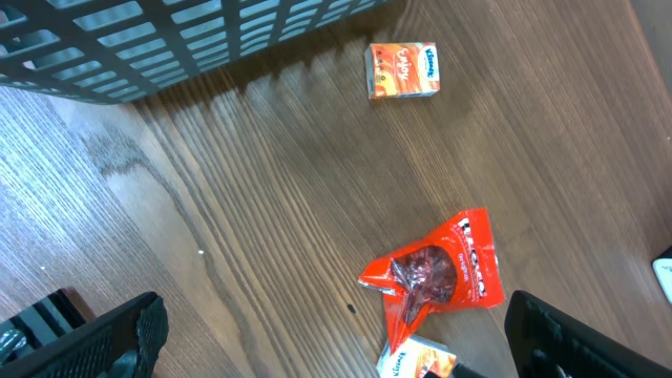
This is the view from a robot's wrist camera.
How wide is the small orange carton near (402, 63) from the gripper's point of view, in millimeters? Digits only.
54

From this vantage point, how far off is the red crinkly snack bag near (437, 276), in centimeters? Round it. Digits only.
34

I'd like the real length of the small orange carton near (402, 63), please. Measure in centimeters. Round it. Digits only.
8

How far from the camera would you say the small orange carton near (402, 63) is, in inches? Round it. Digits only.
14

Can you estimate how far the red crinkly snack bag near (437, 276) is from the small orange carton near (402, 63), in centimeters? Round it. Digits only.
22

